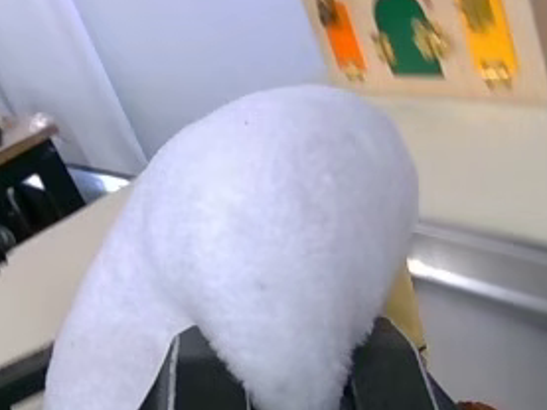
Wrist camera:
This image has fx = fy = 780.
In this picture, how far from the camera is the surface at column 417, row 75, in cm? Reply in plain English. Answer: Measured from the camera, the surface at column 417, row 75 is 70.0 cm away.
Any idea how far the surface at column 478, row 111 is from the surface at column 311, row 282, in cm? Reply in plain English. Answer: The vector from the surface at column 478, row 111 to the surface at column 311, row 282 has a length of 58.1 cm.
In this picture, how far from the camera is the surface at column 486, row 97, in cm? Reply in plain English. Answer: The surface at column 486, row 97 has a depth from the camera of 64.1 cm.
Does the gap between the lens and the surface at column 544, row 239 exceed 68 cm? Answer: No.
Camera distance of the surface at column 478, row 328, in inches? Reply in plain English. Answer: From the lens, the surface at column 478, row 328 is about 15.1 in away.
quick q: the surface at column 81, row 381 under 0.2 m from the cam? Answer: Yes.
